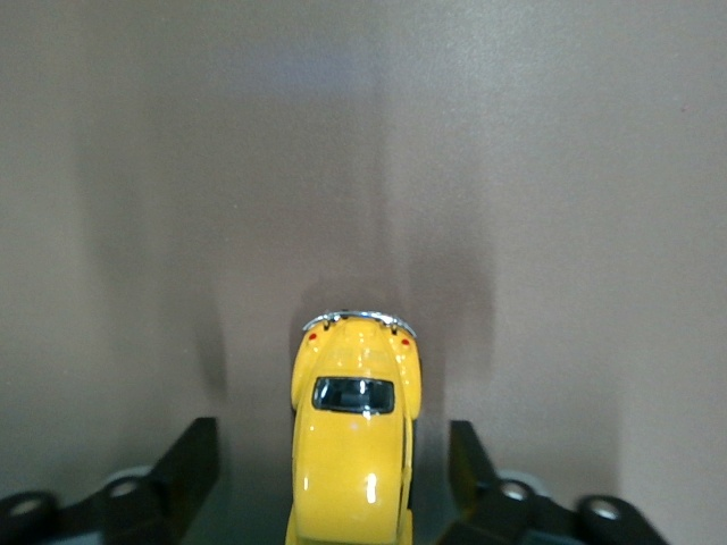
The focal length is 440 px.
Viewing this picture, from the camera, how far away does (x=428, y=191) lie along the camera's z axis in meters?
0.16

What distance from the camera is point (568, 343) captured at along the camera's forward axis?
165mm

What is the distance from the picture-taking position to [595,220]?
160 millimetres

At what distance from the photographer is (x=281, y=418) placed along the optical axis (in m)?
0.17

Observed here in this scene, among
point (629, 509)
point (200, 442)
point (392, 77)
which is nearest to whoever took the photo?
point (629, 509)

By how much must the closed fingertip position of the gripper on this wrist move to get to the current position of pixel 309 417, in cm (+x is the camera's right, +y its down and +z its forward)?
(-0.6, -1.7, -3.1)

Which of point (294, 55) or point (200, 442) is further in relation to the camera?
point (294, 55)

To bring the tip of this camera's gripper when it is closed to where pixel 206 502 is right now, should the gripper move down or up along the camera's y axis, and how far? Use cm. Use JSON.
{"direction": "down", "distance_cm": 3.3}

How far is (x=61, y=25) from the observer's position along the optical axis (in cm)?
16.0

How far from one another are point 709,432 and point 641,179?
0.329 ft

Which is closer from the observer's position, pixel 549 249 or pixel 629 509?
pixel 629 509

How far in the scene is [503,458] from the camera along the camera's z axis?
6.72 inches

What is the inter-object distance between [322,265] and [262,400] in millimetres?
58

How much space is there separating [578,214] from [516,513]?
0.352 ft

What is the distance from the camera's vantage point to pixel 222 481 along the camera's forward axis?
176 mm

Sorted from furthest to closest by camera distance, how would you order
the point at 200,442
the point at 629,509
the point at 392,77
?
the point at 392,77 > the point at 200,442 > the point at 629,509

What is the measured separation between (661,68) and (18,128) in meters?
0.24

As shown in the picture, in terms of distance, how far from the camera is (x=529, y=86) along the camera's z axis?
156 millimetres

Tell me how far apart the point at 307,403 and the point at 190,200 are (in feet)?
0.29

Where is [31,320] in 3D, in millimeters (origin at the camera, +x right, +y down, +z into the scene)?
(-133, 18, 172)

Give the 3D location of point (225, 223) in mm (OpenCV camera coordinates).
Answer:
(-53, -19, 165)

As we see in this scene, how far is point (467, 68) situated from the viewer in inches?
6.15

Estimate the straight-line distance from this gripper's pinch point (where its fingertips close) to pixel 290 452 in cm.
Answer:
2.4

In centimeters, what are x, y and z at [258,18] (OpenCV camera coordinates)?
(-3.9, -9.2, 15.7)

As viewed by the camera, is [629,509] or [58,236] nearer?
[629,509]

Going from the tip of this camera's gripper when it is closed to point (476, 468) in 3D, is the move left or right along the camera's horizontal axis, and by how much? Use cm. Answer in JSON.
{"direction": "right", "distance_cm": 4.1}

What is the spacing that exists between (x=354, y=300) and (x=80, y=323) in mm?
109
